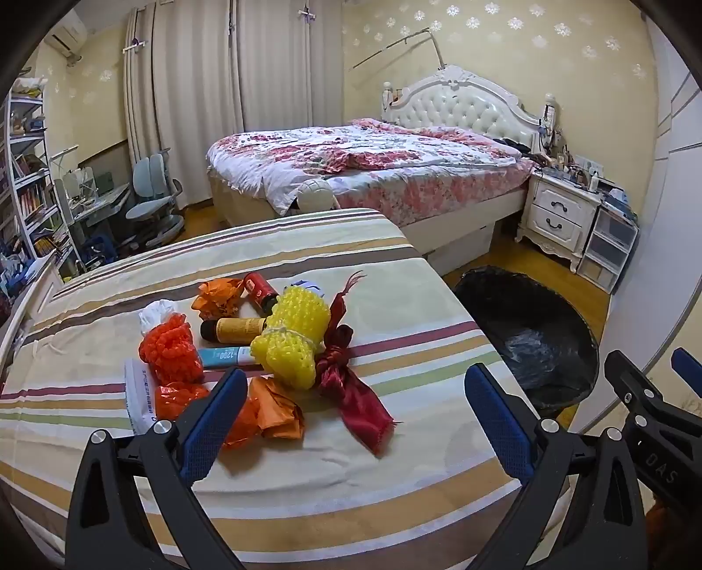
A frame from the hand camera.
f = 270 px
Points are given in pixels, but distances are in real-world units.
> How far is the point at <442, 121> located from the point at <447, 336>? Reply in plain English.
The actual distance between the point at <442, 121> and the point at <447, 336> is close to 258.8 centimeters.
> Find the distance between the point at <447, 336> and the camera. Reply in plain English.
The camera is separated from the point at <447, 336> by 23.9 centimeters.
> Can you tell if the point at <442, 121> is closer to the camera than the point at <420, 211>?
No.
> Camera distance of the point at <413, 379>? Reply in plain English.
From the lens, the point at <413, 379> is about 20.3 centimeters away.
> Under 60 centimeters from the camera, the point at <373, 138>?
No.
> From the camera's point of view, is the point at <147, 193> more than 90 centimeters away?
Yes.
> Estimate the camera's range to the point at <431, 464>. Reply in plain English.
The point at <431, 464> is at a depth of 14.8 centimeters.
